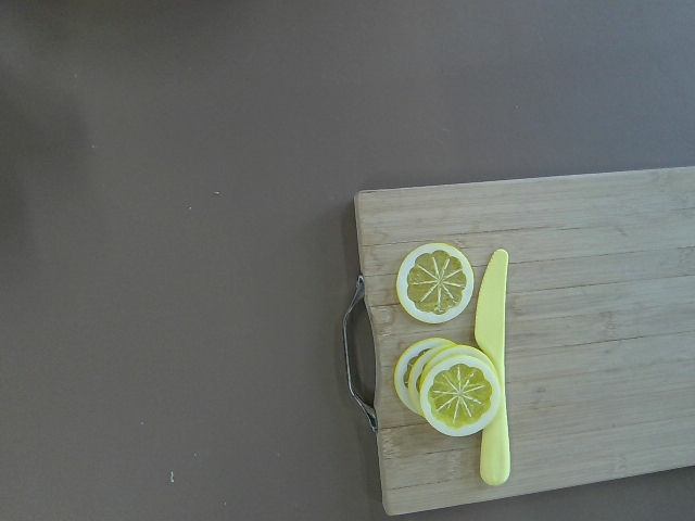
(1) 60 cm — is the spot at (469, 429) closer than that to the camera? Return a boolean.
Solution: True
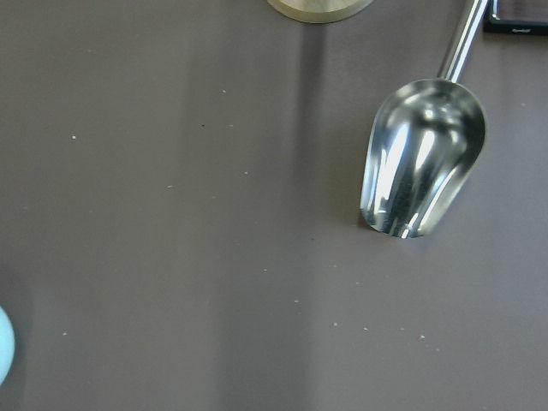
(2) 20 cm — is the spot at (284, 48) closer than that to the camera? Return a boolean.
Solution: False
